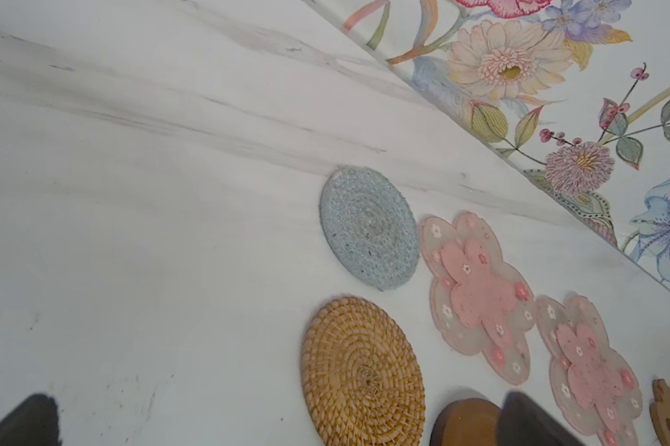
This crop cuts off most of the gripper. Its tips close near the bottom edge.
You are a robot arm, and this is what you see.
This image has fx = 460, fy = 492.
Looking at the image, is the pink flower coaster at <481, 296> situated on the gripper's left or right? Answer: right
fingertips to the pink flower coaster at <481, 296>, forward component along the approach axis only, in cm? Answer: around 26.8 centimeters
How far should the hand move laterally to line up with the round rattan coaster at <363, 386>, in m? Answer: right: 0.062 meters
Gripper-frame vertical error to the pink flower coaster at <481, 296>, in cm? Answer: down: 21.0 centimeters
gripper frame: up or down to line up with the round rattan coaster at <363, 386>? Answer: down
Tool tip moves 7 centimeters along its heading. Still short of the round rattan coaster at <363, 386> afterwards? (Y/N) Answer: Y
